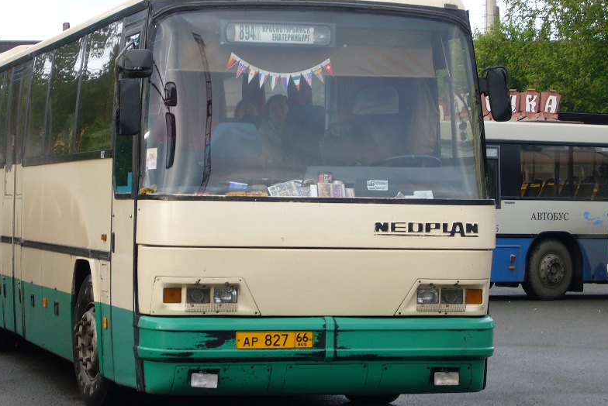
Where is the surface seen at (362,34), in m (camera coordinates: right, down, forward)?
(0.38, -1.10, 8.01)

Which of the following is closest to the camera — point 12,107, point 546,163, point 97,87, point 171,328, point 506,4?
point 171,328

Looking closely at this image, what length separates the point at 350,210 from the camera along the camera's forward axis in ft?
25.1

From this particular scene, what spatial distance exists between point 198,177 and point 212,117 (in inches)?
15.9

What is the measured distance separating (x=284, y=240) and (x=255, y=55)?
121 cm

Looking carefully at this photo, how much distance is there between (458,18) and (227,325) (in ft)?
8.61

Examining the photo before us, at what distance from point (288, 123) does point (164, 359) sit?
1.68 m

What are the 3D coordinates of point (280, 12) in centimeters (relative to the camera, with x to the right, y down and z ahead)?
(-15, -122, 790)

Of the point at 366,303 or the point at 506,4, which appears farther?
the point at 506,4

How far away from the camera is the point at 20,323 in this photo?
38.5 feet

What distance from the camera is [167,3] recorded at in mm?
7808

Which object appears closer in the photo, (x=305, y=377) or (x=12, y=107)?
(x=305, y=377)

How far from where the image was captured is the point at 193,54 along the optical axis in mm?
7731

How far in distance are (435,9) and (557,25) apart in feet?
105

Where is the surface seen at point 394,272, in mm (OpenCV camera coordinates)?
(566, 435, 7731)

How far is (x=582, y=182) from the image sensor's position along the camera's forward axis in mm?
21414

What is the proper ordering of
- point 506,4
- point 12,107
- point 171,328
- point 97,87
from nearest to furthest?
point 171,328, point 97,87, point 12,107, point 506,4

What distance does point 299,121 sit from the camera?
779 cm

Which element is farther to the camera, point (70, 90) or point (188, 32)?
point (70, 90)

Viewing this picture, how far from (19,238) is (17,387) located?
169 cm

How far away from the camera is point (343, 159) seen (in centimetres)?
779

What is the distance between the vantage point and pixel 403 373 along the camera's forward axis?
7750 mm

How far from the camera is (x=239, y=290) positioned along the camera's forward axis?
7.48 meters
